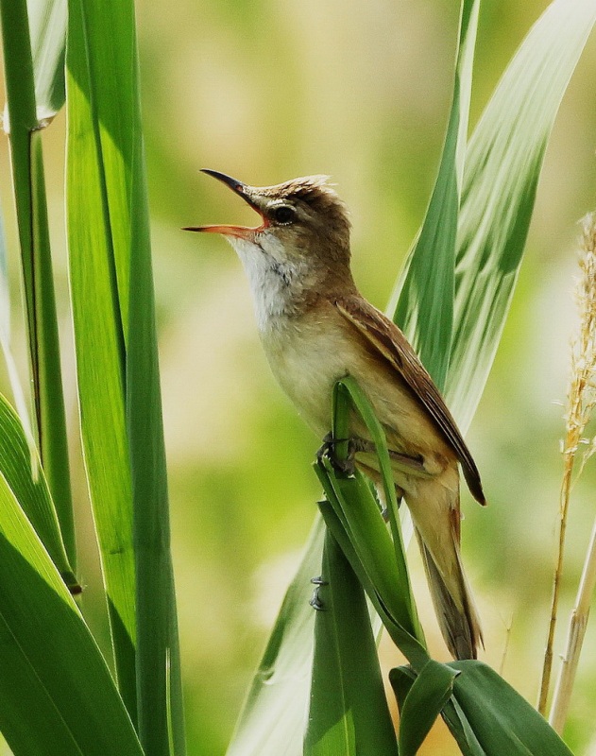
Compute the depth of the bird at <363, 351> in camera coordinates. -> 41.4 centimetres
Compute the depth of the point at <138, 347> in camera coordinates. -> 32.9 centimetres
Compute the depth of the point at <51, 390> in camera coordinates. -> 34.9 centimetres
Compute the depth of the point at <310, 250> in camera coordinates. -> 44.3 centimetres
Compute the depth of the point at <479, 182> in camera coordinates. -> 40.4 centimetres
